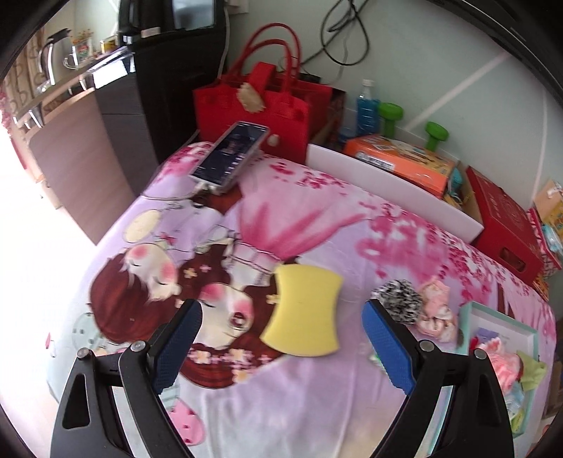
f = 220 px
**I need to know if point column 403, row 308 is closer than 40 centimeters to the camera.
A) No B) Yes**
B

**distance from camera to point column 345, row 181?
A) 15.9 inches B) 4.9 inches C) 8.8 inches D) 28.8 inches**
A

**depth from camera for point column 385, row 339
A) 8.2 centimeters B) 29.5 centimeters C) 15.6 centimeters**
A

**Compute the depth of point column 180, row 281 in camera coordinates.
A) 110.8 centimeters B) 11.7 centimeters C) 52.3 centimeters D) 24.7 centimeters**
D

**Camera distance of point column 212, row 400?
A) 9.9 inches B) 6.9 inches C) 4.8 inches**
B

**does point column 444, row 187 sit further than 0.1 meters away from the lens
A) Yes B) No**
A

